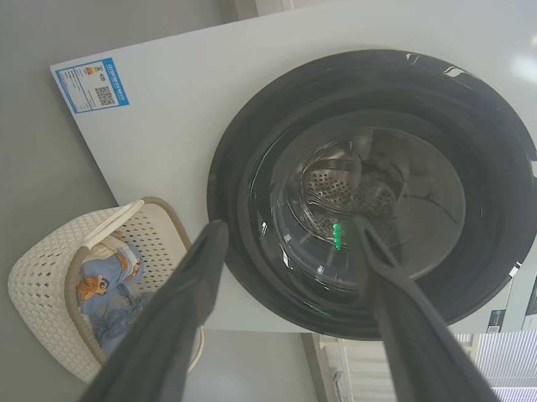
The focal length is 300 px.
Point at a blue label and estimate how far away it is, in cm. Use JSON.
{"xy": [91, 85], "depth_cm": 43.7}
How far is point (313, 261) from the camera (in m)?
0.568
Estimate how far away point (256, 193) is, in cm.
46.3
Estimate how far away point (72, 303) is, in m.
0.333
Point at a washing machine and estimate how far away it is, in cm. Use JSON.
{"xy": [394, 25], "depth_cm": 34.8}
